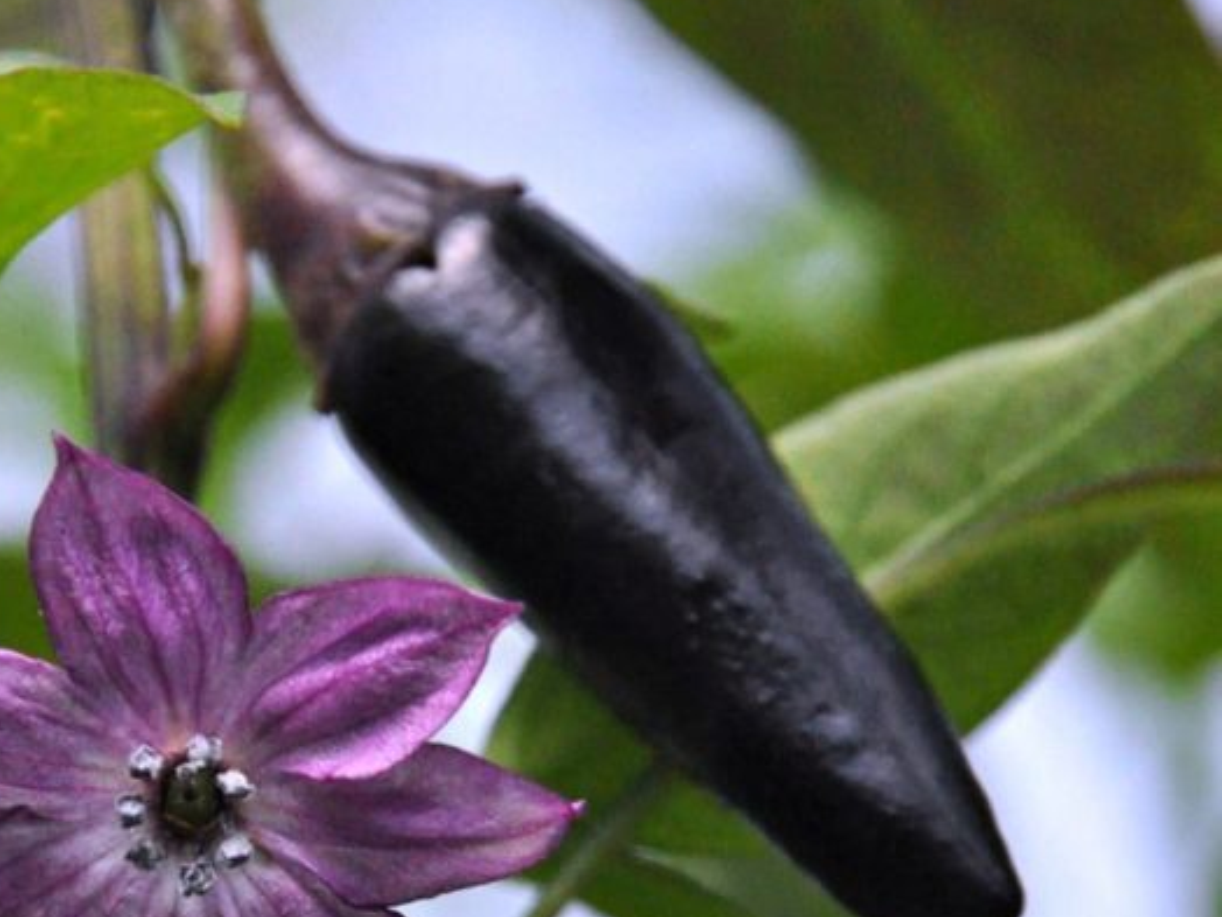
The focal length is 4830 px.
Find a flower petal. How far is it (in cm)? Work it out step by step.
Pixel: (413, 827)
Opposite edges: (257, 831), (577, 815)
Apparent size = sqrt((577 - 257)**2 + (831 - 815)**2) = 320 px
True size ~ 1.2 cm
Distance from the camera = focal length * true size / apparent size = 4830 * 1.2 / 320 = 18.1 cm
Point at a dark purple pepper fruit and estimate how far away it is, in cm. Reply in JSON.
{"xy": [668, 554], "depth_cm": 18.2}
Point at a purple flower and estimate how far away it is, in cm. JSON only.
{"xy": [197, 806], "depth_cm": 18.6}
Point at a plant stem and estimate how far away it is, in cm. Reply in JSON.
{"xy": [108, 40], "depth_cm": 20.8}
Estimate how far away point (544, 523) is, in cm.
18.4
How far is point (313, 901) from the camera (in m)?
0.180
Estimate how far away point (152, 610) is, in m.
0.185
